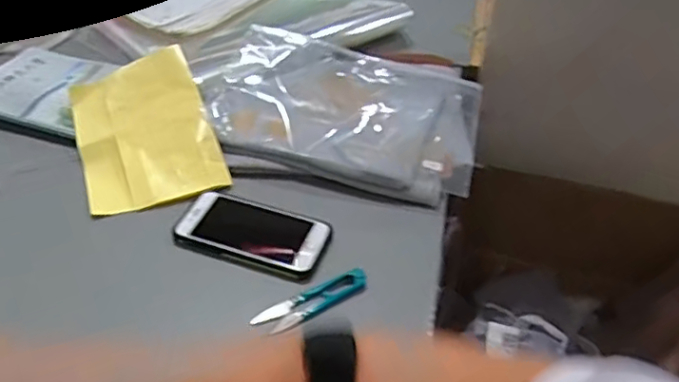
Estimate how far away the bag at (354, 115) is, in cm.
68.8
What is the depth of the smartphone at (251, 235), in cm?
58.4
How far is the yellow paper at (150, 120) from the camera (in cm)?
66.1
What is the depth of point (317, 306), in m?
0.524
